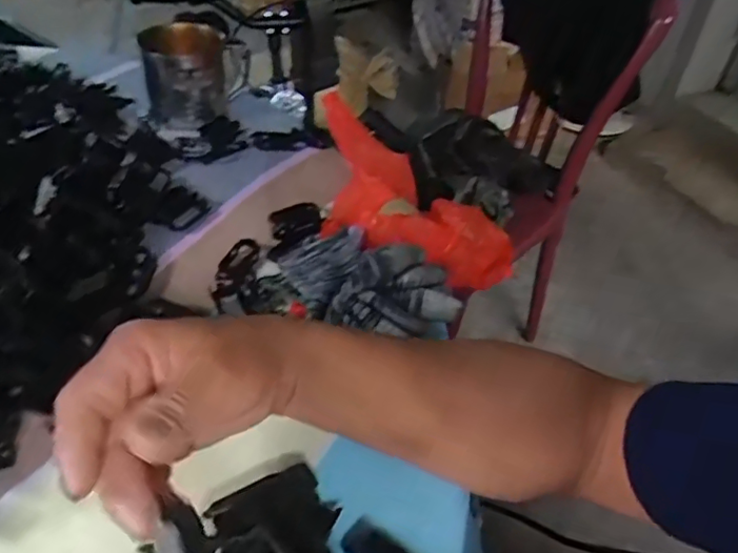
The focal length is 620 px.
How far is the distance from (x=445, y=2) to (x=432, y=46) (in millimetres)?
417

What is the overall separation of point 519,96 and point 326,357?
1.920 metres

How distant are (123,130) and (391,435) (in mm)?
495

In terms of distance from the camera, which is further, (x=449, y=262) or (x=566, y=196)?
(x=566, y=196)

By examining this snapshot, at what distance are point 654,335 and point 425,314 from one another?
5.369 feet

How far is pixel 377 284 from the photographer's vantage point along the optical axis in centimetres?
47.3

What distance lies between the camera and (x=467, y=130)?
123.0cm

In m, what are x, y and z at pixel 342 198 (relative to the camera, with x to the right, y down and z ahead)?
(-0.025, -0.076, 0.598)

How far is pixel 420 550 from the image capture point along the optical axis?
36.3 centimetres

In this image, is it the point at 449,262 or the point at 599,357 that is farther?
the point at 599,357

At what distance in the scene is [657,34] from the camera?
41.06 inches

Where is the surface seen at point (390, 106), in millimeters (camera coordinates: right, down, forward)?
(90, -723, 2627)

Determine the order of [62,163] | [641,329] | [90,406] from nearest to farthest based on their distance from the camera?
[90,406]
[62,163]
[641,329]

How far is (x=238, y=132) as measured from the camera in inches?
27.06

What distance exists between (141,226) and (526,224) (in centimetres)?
95.7

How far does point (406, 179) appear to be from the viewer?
61.3 centimetres

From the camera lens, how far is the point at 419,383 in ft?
1.201

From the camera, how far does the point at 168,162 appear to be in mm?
641

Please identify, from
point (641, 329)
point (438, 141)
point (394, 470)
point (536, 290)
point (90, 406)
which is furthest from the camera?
point (641, 329)

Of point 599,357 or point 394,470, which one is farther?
point 599,357

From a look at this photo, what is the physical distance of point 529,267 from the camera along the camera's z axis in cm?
152.9

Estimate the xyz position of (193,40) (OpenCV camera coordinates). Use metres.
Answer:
(-0.201, -0.270, 0.705)

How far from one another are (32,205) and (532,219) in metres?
1.041
